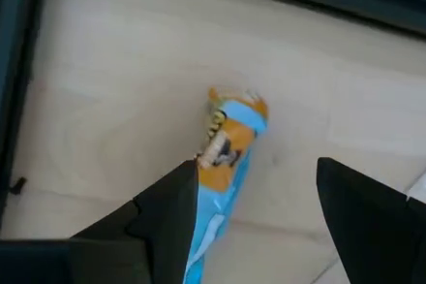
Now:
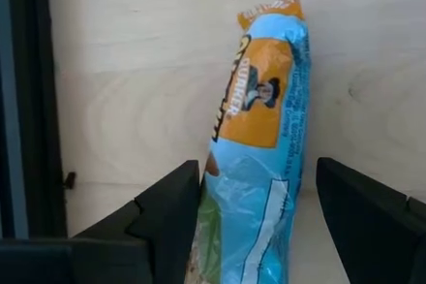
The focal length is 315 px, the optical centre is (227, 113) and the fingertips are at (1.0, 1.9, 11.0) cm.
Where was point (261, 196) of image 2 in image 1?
[205, 223]
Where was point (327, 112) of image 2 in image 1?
[255, 172]
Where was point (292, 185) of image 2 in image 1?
[226, 218]
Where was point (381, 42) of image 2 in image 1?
[297, 132]
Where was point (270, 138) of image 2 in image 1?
[224, 185]
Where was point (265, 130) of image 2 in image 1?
[223, 180]
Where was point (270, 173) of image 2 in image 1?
[218, 208]
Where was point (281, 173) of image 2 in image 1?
[223, 209]
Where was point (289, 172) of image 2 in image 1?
[226, 209]
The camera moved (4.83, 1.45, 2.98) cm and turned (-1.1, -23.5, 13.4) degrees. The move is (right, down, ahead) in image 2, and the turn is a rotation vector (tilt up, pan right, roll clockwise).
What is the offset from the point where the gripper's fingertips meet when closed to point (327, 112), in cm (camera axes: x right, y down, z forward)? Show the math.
Same point in image 1: (255, 172)
Lens distortion: small
With the camera's turn undone = (255, 172) rotated by (1.1, 23.5, -13.4) degrees = (412, 148)
Parallax in x = 412 - 327 = 85 px
Pixels from centre = 412 - 227 = 185 px
Depth = (focal length · move right - pixels from centre · move ahead) / parallax = (315 · 4.83 - 185 · 2.98) / 85 = (1521.45 - 551.3) / 85 = 970.15 / 85 = 11.4 cm
Right of the camera = (x - centre x) · depth / focal length = (327 - 227) · 11.4 / 315 = 3.6 cm
Down from the camera = (y - centre y) · depth / focal length = (112 - 113) · 11.4 / 315 = 0.0 cm
Offset = (right, down, depth) - fingertips = (3.6, 0.0, 11.4) - (1.0, 1.9, 11.0) = (2.6, -1.9, 0.4) cm
Between the fingers? maybe
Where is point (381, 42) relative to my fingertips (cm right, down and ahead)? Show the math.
Same point in image 1: (297, 132)
Lens distortion: small
With the camera's turn undone = (297, 132) rotated by (1.1, 23.5, -13.4) degrees = (457, 92)
Parallax in x = 457 - 381 = 76 px
Pixels from centre = 457 - 227 = 230 px
Depth = (focal length · move right - pixels from centre · move ahead) / parallax = (315 · 4.83 - 230 · 2.98) / 76 = (1521.45 - 685.4) / 76 = 836.05 / 76 = 11.0 cm
Right of the camera = (x - centre x) · depth / focal length = (381 - 227) · 11.0 / 315 = 5.4 cm
Down from the camera = (y - centre y) · depth / focal length = (42 - 113) · 11.0 / 315 = -2.5 cm
Offset = (right, down, depth) - fingertips = (5.4, -2.5, 11.0) - (1.0, 1.9, 11.0) = (4.4, -4.4, 0.0) cm
Between the fingers? no
